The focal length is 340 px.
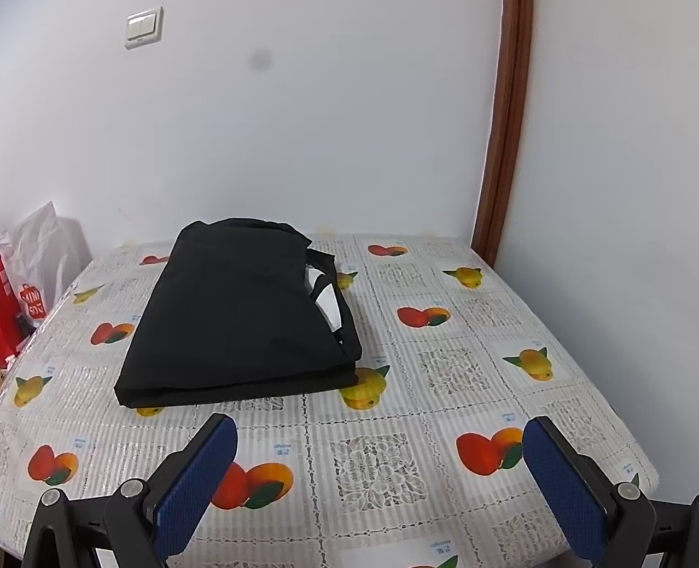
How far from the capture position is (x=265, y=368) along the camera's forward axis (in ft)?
1.089

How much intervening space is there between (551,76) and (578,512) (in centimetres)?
81.1

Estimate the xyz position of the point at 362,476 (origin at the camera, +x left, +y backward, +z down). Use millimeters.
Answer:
(-8, -267, 169)

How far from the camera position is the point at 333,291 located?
430 mm

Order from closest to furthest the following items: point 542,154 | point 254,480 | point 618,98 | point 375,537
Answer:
point 375,537 → point 254,480 → point 618,98 → point 542,154

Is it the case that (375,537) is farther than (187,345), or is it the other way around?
(187,345)

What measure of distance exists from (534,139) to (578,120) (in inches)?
5.76

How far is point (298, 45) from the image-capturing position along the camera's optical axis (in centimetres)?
59.6

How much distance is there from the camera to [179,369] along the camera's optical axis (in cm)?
32.1

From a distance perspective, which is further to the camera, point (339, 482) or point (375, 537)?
point (339, 482)

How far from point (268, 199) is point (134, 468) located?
24.04 inches

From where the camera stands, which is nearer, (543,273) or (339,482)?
(339,482)

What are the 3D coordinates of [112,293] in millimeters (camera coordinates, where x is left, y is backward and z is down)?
(445, -523, 4)

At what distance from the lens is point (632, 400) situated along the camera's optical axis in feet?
1.277

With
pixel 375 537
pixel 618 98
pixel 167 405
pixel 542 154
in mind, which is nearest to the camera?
pixel 375 537

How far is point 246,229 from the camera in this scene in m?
0.549

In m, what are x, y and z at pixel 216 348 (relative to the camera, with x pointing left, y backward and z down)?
(0.144, -0.342, 0.066)

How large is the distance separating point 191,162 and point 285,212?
25.3 cm

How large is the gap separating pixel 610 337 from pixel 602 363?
51 millimetres

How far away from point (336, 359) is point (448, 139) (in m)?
0.623

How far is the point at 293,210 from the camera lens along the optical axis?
75.9cm

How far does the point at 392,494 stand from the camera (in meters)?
0.250

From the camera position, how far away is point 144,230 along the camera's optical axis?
28.11 inches
